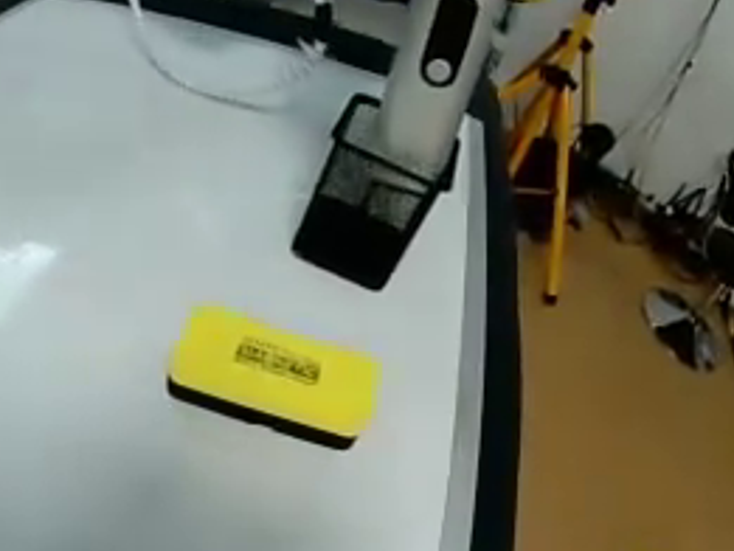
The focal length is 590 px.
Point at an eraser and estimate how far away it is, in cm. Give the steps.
Location: (271, 375)
Opposite edges: (176, 344), (372, 407)
Span in pixels = √((372 - 176)² + (407 - 344)²) = 206 px
Real span ≈ 10.8 cm
Distance = focal length × real span / span in pixels = 590 × 10.8 / 206 = 30.9 cm
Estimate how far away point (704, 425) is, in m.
1.517
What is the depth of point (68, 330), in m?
0.333
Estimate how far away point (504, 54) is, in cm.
211.1
